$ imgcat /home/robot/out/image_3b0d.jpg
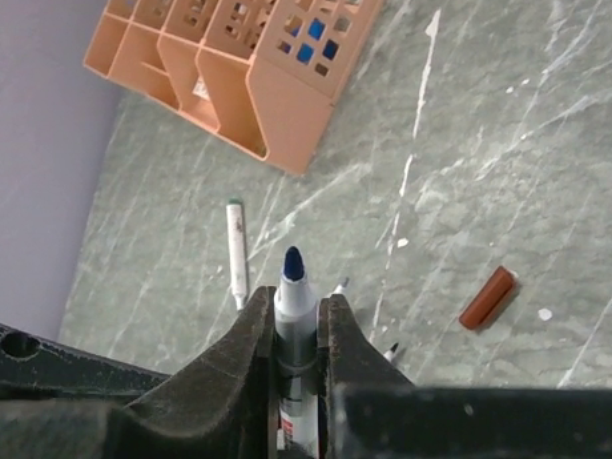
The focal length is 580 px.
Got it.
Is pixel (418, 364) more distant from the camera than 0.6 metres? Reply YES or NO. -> NO
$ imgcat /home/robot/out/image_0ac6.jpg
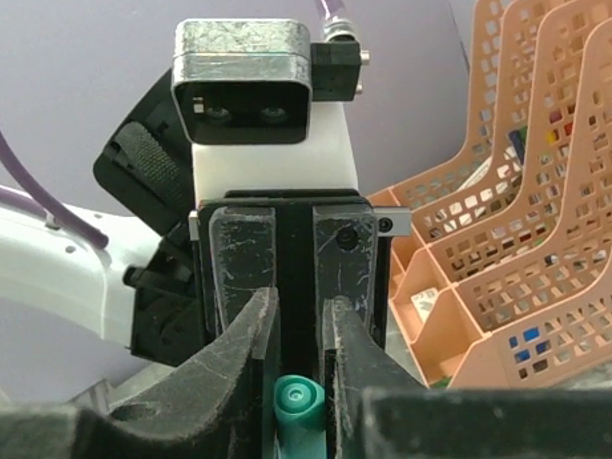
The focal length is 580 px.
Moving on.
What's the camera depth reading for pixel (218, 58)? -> Around 0.172 metres
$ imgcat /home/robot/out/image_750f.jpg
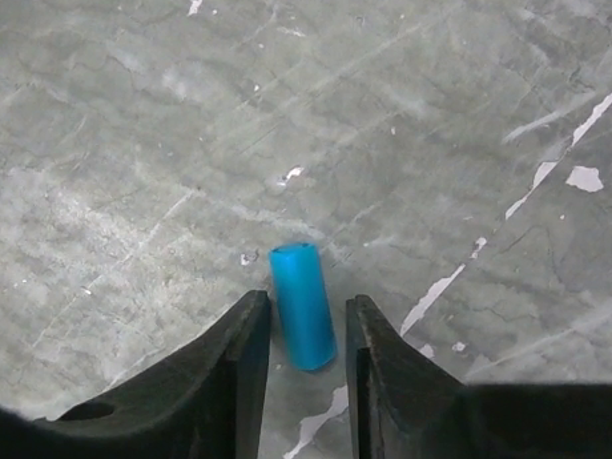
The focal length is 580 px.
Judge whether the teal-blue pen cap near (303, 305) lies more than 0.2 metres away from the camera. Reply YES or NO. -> NO
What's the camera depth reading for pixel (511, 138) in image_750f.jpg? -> Around 0.141 metres
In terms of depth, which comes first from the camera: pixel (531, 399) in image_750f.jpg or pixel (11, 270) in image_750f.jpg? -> Pixel (531, 399) in image_750f.jpg
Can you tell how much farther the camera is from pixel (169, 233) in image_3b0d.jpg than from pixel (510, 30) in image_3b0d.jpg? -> Around 0.242 metres
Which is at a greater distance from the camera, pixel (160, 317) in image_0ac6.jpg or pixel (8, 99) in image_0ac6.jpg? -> Pixel (8, 99) in image_0ac6.jpg
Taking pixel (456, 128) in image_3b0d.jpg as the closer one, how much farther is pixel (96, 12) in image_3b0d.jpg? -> Around 0.390 metres
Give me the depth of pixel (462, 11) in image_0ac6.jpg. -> Around 0.863 metres
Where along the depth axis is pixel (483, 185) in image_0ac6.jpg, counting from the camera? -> Around 0.696 metres
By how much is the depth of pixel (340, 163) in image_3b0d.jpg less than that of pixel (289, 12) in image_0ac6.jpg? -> 0.323 metres
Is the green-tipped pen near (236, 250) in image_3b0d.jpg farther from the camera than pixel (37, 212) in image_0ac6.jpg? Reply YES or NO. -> YES
